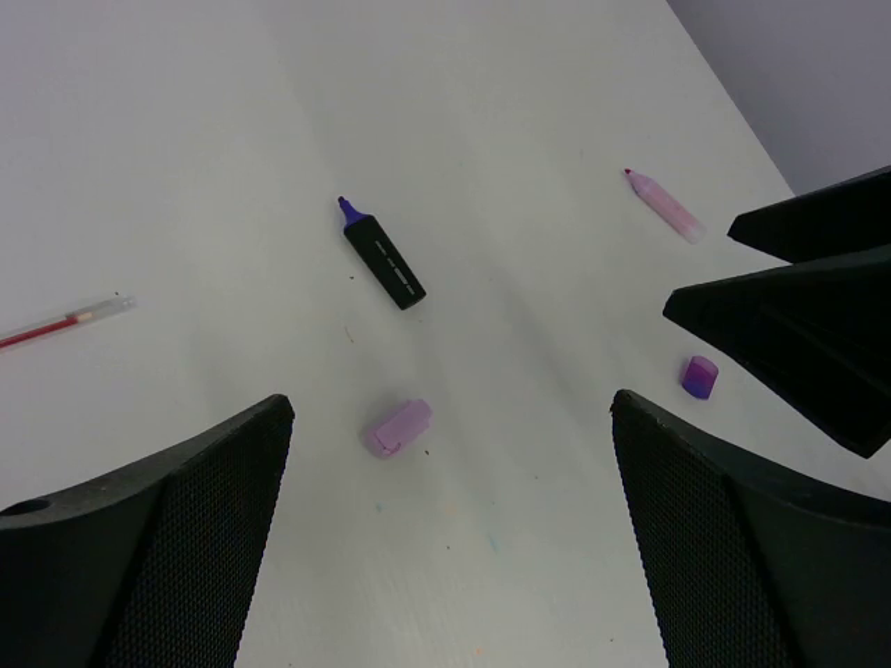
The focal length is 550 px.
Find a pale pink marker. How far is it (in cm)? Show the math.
Pixel: (645, 187)
Edges: (626, 169), (701, 238)
Apparent span = √((701 − 626)² + (238 − 169)²) = 102 px
Real span ≈ 10.4 cm
Depth = focal length × real span ÷ apparent span = 550 × 10.4 ÷ 102 = 56.1 cm
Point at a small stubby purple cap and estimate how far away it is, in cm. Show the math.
Pixel: (700, 375)
Edges: (693, 395), (706, 358)
Apparent span = √((706 − 693)² + (395 − 358)²) = 39 px
Real span ≈ 3.4 cm
Depth = focal length × real span ÷ apparent span = 550 × 3.4 ÷ 39 = 47.9 cm
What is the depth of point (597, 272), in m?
0.487
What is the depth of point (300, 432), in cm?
34.5
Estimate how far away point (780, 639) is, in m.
0.073
